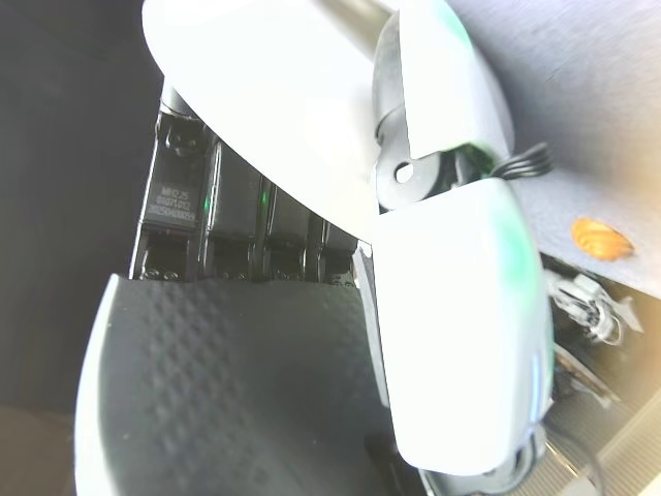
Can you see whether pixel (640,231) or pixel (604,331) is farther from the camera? pixel (604,331)
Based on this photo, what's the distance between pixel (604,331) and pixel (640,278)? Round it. approx. 87 cm
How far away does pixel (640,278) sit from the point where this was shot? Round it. approx. 26 cm
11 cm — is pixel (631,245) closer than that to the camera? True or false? false
